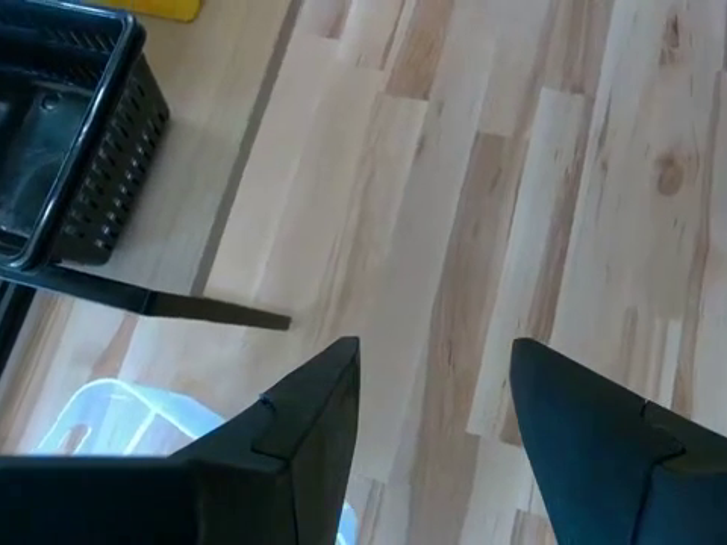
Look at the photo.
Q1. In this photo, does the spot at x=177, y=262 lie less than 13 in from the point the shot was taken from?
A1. Yep.

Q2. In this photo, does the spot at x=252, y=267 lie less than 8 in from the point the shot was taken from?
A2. Nope.

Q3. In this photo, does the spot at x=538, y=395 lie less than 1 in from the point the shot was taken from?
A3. Nope.

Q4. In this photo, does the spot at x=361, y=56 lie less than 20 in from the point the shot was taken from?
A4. Yep.

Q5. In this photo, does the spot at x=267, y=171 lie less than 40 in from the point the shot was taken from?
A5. Yep.

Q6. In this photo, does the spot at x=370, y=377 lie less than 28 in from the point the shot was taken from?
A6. Yep.

